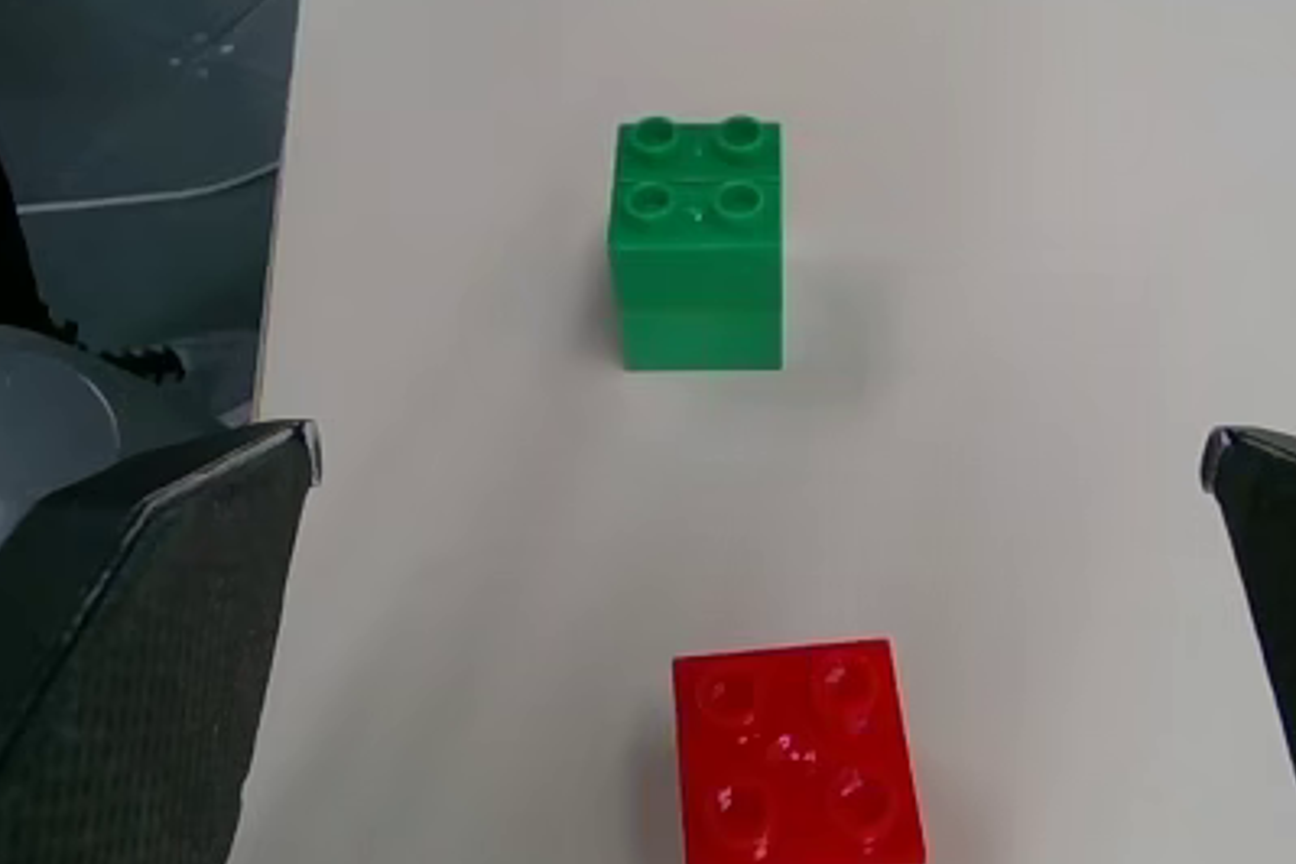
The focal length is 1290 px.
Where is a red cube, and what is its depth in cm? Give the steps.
Location: (794, 790)
Endpoints: (682, 801), (914, 781)
Apparent span = sqrt((914 - 682)**2 + (801 - 781)**2) = 233 px
Actual span ~ 3.1 cm
Distance from the camera = focal length * actual span / apparent span = 1290 * 3.1 / 233 = 17.2 cm
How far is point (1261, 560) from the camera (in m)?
0.095
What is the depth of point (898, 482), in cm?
23.3
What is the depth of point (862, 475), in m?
0.235
